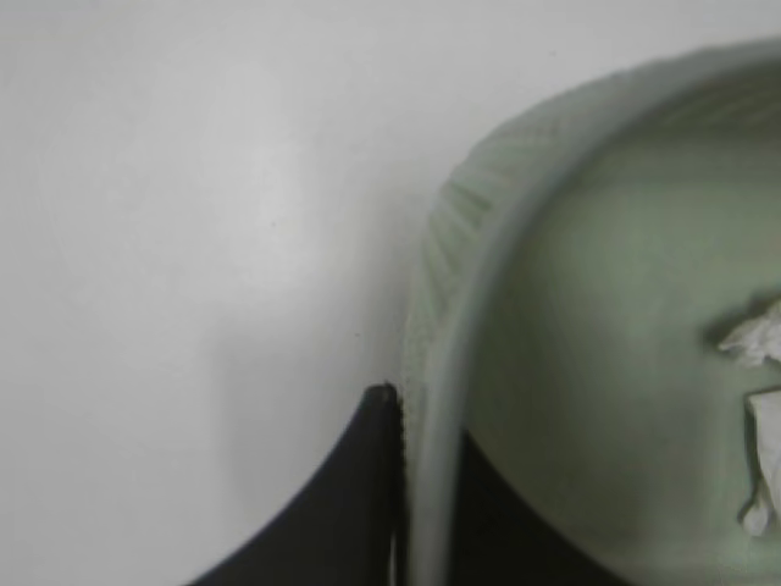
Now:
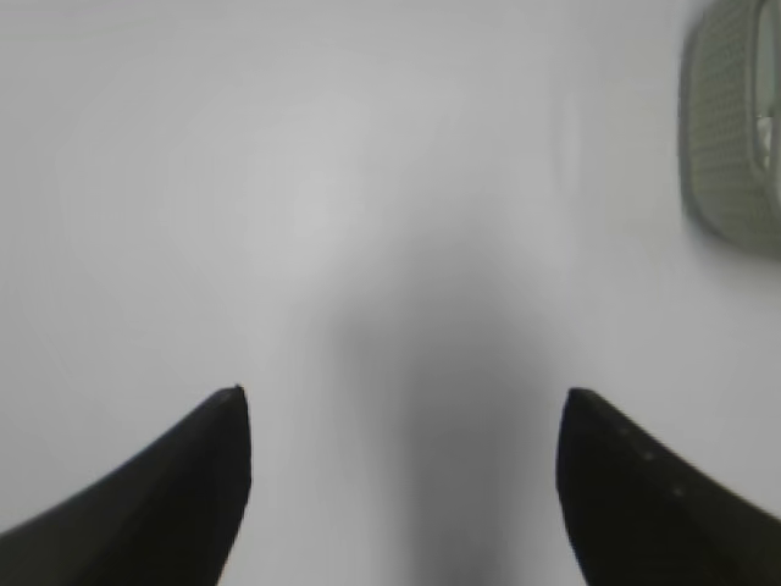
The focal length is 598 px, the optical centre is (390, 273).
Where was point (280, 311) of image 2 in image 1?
out of view
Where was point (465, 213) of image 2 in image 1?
[207, 329]
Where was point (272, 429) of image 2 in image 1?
out of view
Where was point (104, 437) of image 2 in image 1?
out of view
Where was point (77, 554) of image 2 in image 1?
on the gripper
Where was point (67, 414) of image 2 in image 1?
out of view
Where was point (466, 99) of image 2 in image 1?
[194, 158]
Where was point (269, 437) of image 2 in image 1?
out of view
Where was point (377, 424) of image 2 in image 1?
out of view
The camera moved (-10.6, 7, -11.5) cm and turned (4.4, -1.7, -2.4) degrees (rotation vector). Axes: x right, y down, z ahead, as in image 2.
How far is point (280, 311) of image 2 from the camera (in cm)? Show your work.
Match in image 1: out of view, so can't triangulate
Estimated depth ≈ 33.6 cm
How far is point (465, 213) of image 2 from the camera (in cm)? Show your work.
Match in image 1: (207, 329)
Lens distortion: small
With the camera's turn undone = (207, 329) rotated by (-4.4, 1.7, 2.4) degrees = (221, 368)
Parallax in x = 221 − 465 = -244 px
Pixels from centre = 221 − 390 = -169 px
Depth = (focal length × move right − pixels from centre × move ahead) / parallax = (598 × (-10.6) − (-169) × (-11.5)) / (-244) = (-6338.8 − 1943.5) / (-244) = -8282.3 / (-244) = 33.9 cm
